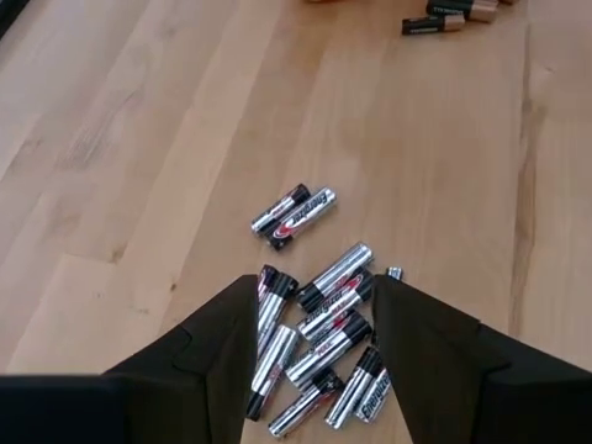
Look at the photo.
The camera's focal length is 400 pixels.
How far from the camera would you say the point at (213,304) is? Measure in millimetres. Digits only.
84

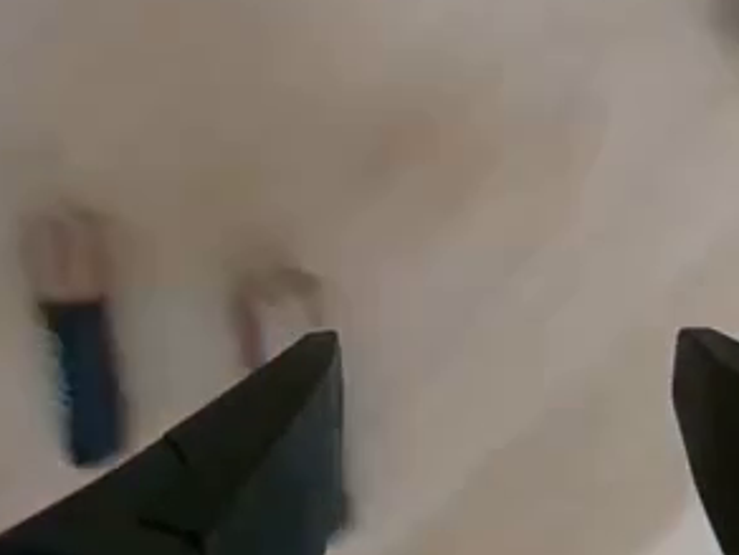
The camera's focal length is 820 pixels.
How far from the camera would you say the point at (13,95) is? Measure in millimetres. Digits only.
127

